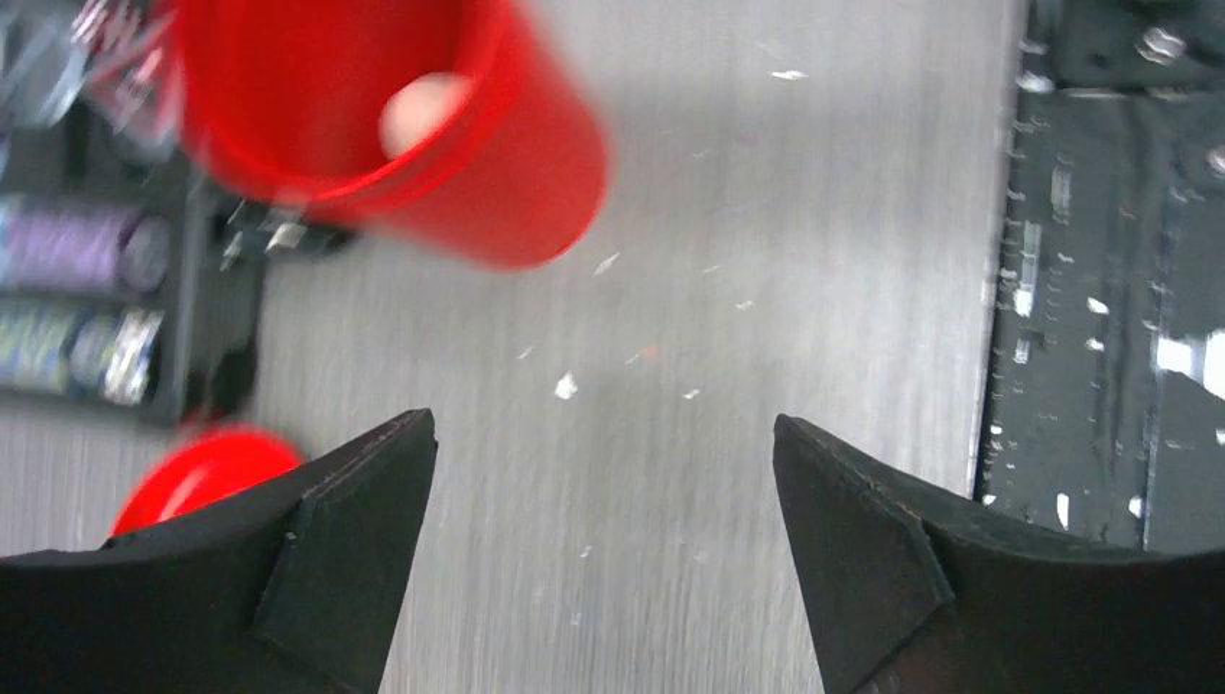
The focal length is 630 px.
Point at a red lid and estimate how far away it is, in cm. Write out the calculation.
Position in the image: (236, 456)
Edges: (124, 503), (279, 439)
Size in pixels = sqrt((279 - 124)^2 + (503 - 439)^2) = 168 px
Physical size ≈ 8.7 cm
Depth = focal length * physical size / size in pixels = 630 * 8.7 / 168 = 32.6 cm
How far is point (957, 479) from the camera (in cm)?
27.8
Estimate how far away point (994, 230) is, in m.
0.277
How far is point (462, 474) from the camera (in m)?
0.325
